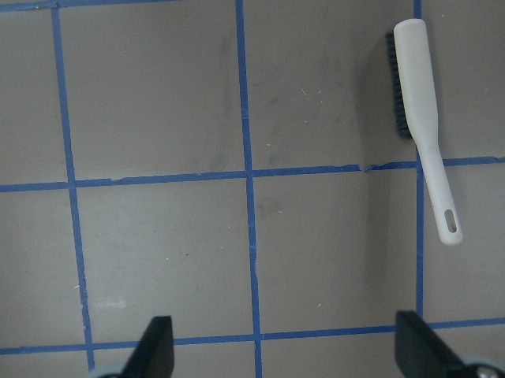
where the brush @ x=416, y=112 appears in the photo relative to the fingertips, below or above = above
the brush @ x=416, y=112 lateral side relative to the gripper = right
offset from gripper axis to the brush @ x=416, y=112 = 0.18 meters to the right, 0.12 meters up
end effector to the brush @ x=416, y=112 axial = 0.30 meters
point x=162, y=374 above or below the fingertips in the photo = below
